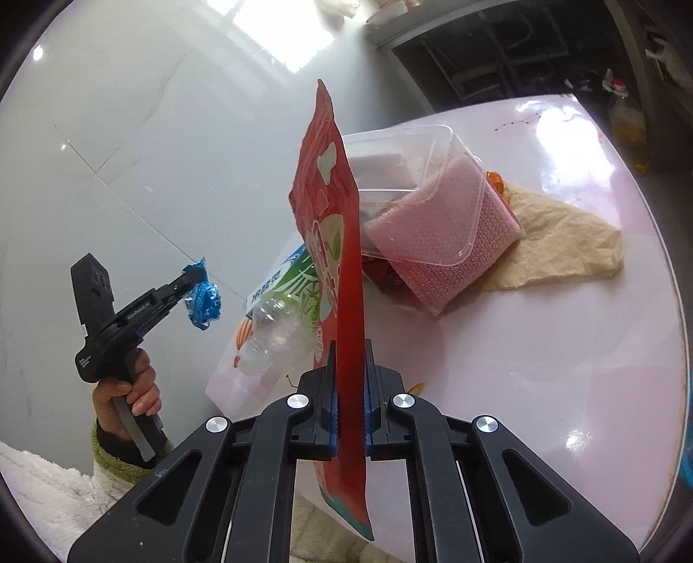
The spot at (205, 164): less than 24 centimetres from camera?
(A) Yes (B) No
B
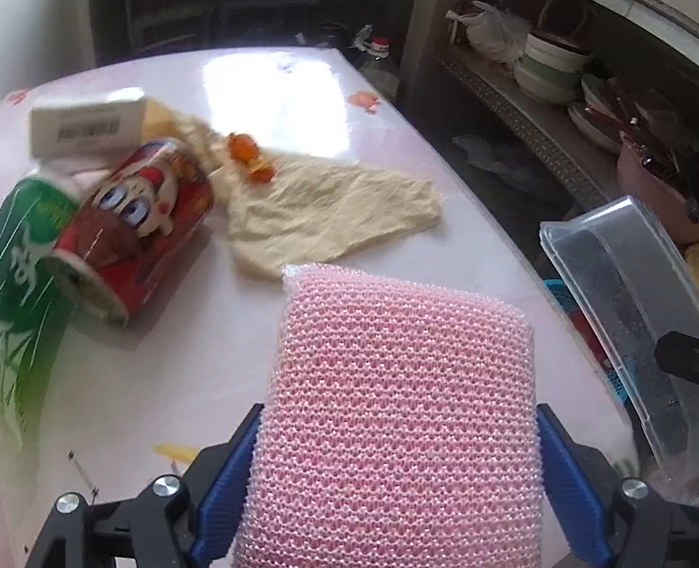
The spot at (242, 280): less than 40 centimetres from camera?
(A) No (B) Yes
B
